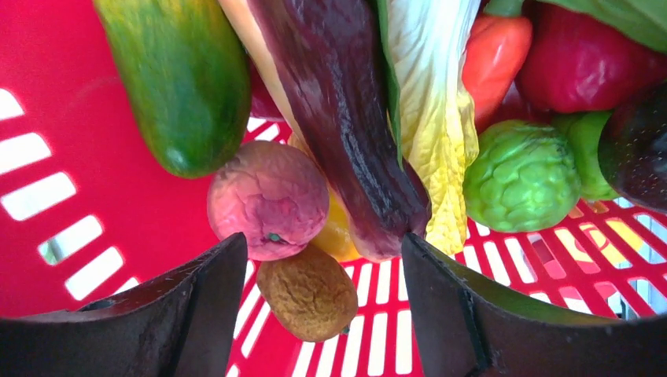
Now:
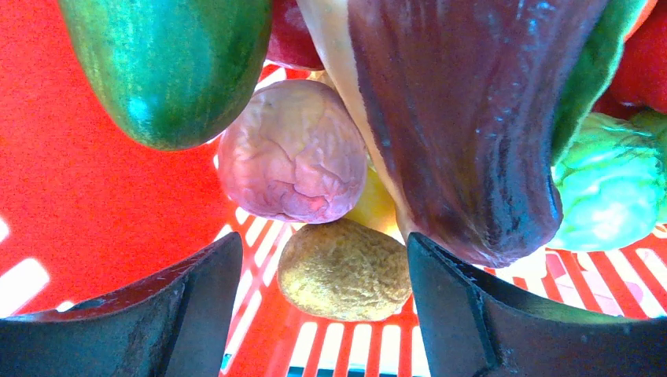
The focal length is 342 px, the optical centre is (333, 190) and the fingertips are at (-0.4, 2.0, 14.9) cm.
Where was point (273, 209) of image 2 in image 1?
[254, 222]
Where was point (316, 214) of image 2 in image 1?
[291, 218]
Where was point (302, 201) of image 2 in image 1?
[273, 207]
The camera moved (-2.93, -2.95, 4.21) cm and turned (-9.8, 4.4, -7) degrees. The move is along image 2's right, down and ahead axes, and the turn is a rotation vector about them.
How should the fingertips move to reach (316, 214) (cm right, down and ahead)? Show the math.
In image 1: (291, 218)
Lens distortion: small
With the camera's turn undone = (291, 218) rotated by (9.8, -4.4, 7) degrees = (264, 152)
Shift in y = 152 − 214 = -62 px
Pixels from centre = 152 − 190 = -38 px
Depth = (focal length × move down − pixels from centre × move ahead) / shift = (342 × (-2.95) − (-38) × 4.21) / (-62) = (-1008.9 − (-159.98)) / (-62) = -848.92 / (-62) = 13.7 cm
Right of the camera = (x − centre x) × depth / focal length = (316 − 333) × 13.7 / 342 = -0.7 cm
Down from the camera = (y − centre y) × depth / focal length = (214 − 190) × 13.7 / 342 = 1.0 cm
From the fingertips = (right, down, depth) − fingertips = (-0.7, 1.0, 13.7) − (-0.4, 2.0, 14.9) = (-0.3, -1.0, -1.2) cm
Would closing now pinch that exact spot? maybe
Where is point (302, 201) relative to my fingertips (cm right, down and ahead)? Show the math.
In image 1: (273, 207)
Lens distortion: small
With the camera's turn undone = (273, 207) rotated by (9.8, -4.4, 7) degrees = (247, 139)
Shift in y = 139 − 201 = -62 px
Pixels from centre = 139 − 190 = -51 px
Depth = (focal length × move down − pixels from centre × move ahead) / shift = (342 × (-2.95) − (-51) × 4.21) / (-62) = (-1008.9 − (-214.71)) / (-62) = -794.19 / (-62) = 12.8 cm
Right of the camera = (x − centre x) × depth / focal length = (302 − 333) × 12.8 / 342 = -1.2 cm
Down from the camera = (y − centre y) × depth / focal length = (201 − 190) × 12.8 / 342 = 0.4 cm
From the fingertips = (right, down, depth) − fingertips = (-1.2, 0.4, 12.8) − (-0.4, 2.0, 14.9) = (-0.8, -1.6, -2.1) cm
Would closing now pinch that exact spot? no
